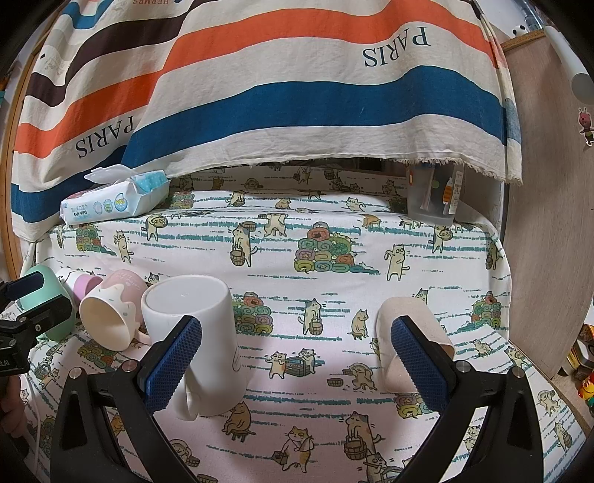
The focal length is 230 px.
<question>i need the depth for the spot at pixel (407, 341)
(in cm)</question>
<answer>8.4 centimeters</answer>
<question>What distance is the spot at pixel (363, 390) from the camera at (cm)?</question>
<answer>19.4 centimeters</answer>
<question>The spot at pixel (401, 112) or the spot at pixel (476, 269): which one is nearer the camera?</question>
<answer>the spot at pixel (401, 112)</answer>
